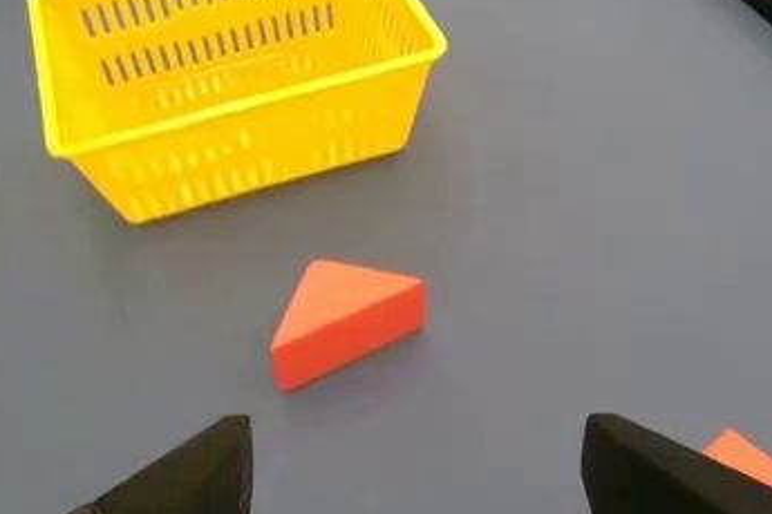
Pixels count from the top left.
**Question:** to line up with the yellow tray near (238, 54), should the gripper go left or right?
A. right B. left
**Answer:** B

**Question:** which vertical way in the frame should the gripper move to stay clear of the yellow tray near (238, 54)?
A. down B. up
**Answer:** A

